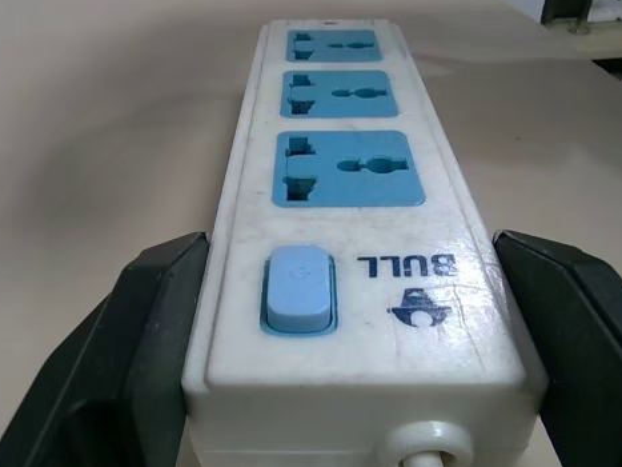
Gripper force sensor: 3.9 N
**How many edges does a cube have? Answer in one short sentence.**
A cube has 12 edges.

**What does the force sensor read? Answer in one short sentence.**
The force sensor reads 3.9 N.

**I want to know how far the spot at [208, 282] is from the camera.**
It's 9.4 cm away.

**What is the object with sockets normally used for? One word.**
Powering

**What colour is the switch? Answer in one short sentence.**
The switch is blue.

**need distance the spot at [219, 303] to the power strip at [362, 275]**
It comes to 2.5 cm.

**How far do you reckon the spot at [97, 328] is from the spot at [558, 196]?**
14.3 cm or so.

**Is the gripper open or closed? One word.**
Open

